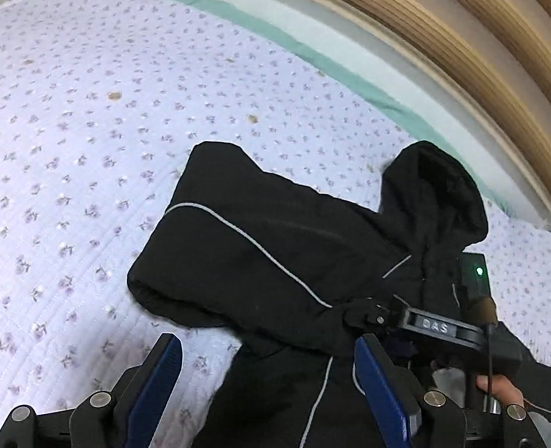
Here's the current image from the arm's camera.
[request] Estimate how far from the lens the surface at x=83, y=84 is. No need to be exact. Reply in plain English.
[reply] Its depth is about 32 cm.
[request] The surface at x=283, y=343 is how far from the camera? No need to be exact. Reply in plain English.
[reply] The camera is 24 cm from the surface at x=283, y=343.
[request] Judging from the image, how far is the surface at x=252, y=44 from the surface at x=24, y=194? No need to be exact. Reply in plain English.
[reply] Best guess: 52 cm.
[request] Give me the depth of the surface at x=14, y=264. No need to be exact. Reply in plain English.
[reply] About 17 cm.
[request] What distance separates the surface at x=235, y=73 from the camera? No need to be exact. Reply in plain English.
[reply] Estimated at 48 cm.
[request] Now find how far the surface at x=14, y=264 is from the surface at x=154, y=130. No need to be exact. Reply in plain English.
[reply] About 22 cm.
